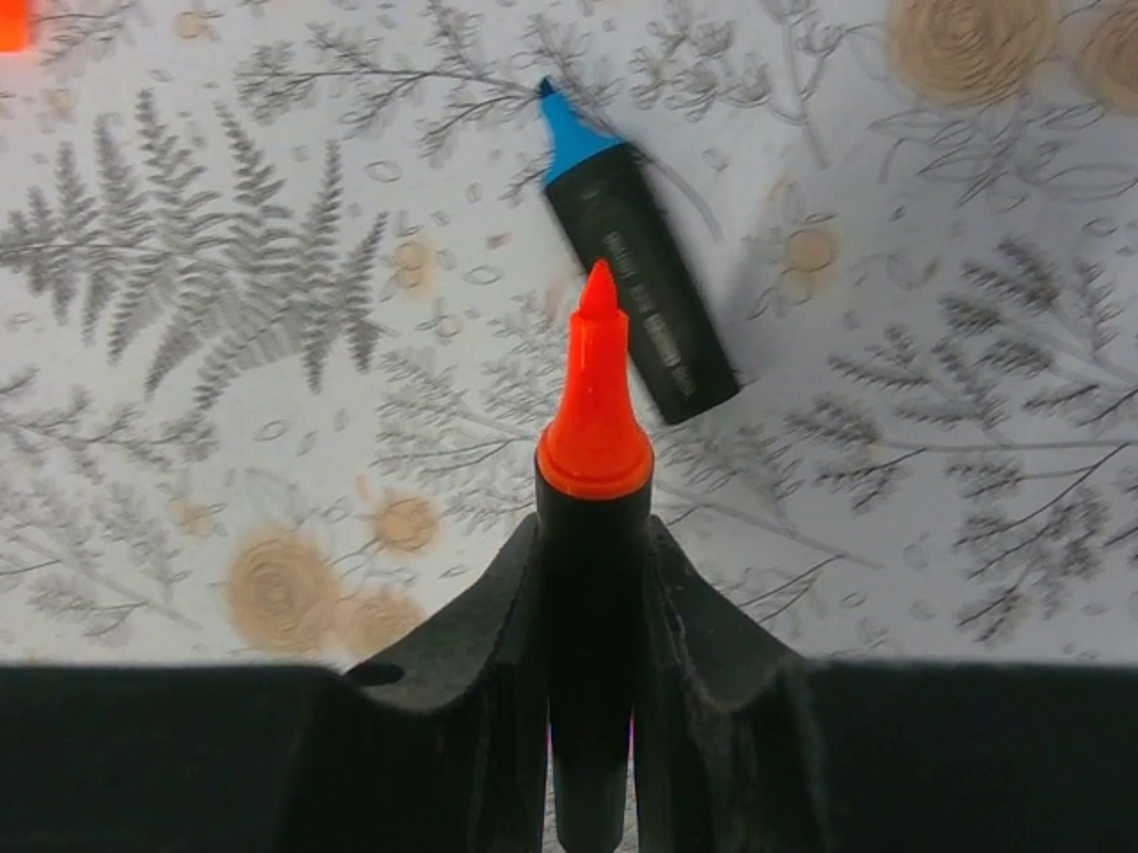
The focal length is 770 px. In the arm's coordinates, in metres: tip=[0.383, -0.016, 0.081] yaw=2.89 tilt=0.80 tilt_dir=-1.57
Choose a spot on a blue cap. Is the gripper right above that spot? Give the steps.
Blue cap: pixel (580, 141)
Spot straight below the gripper: (659, 471)
Gap right in the image: about -0.019 m
Gap up in the image: about 0.090 m
Image right, in the arm's axes = (cos(yaw), sin(yaw)) = (cos(2.89), sin(2.89)) = (-0.969, 0.249)
Image up, in the arm's axes = (-sin(yaw), cos(yaw)) = (-0.249, -0.969)
Move = gap right * image right + gap up * image up = -0.019 * (-0.969, 0.249) + 0.090 * (-0.249, -0.969) = (-0.004, -0.092) m
Target = tip + move = (0.383, -0.016) + (-0.004, -0.092) = (0.379, -0.108) m
Distance to move = sqrt((-0.004)^2 + (-0.092)^2) = 0.092 m
Lined up (within 0.02 m)? 0.092 >= 0.02, so no
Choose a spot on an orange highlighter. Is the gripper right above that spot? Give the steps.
Orange highlighter: pixel (596, 445)
Spot straight below the gripper: (659, 471)
Gap right in the image: about 0.011 m, ignoring height (the point only appears left of the landing spot because of the viewpoint)
Gap up in the image: about 0.021 m
Image right, in the arm's axes = (cos(yaw), sin(yaw)) = (cos(2.89), sin(2.89)) = (-0.969, 0.249)
Image up, in the arm's axes = (-sin(yaw), cos(yaw)) = (-0.249, -0.969)
Move = gap right * image right + gap up * image up = 0.011 * (-0.969, 0.249) + 0.021 * (-0.249, -0.969) = (-0.016, -0.018) m
Target = tip + move = (0.383, -0.016) + (-0.016, -0.018) = (0.367, -0.034) m
Distance to move = sqrt((-0.016)^2 + (-0.018)^2) = 0.024 m
Lined up (within 0.02 m)? 0.024 >= 0.02, so no
